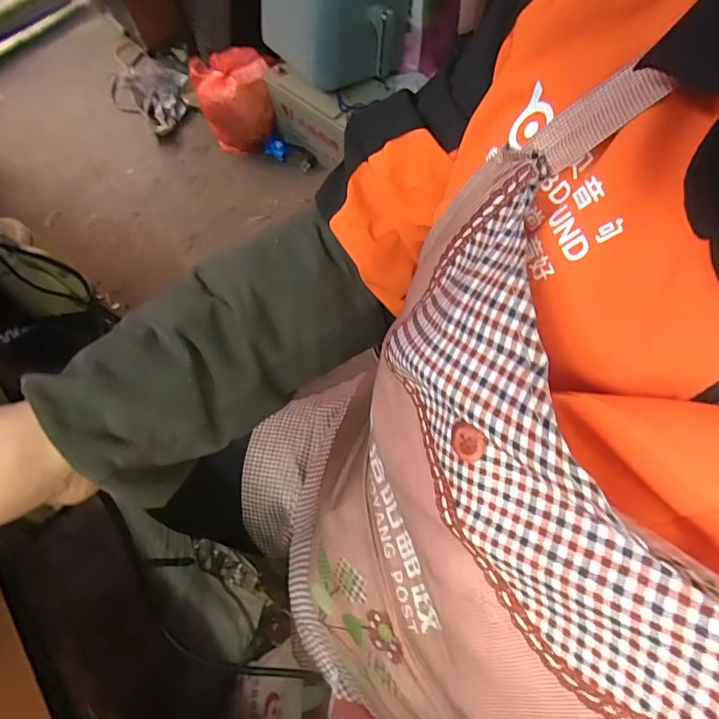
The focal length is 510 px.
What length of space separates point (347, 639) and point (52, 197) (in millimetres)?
1847

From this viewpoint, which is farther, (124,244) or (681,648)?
(124,244)

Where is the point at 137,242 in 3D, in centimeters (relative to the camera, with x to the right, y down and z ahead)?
(-60.5, -31.8, 138.1)

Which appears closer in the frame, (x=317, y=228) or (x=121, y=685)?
(x=317, y=228)

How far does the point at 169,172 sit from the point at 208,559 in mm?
1137

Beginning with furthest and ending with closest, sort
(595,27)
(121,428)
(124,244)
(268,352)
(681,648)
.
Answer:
(124,244)
(268,352)
(121,428)
(595,27)
(681,648)

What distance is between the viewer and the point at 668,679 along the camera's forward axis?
0.15 metres

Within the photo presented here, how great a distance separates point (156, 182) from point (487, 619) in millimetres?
1625

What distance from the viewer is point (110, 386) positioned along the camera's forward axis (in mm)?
277

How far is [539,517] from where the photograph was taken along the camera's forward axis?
18.2 centimetres

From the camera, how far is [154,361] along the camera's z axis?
0.29 metres

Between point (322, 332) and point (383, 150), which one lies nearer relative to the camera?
point (383, 150)

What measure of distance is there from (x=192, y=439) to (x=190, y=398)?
2.8 cm

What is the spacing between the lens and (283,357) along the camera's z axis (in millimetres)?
334

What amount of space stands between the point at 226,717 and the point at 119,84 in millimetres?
1820

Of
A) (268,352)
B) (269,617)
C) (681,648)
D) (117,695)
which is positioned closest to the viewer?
(681,648)

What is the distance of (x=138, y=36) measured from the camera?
71.18 inches

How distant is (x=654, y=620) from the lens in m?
0.15

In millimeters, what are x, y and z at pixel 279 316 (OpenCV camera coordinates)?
(-51, -27, 324)

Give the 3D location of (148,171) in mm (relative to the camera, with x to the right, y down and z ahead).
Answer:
(-650, -578, 1562)

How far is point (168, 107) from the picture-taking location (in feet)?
5.51

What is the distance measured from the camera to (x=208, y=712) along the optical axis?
856mm

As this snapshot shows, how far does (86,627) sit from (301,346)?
0.76m
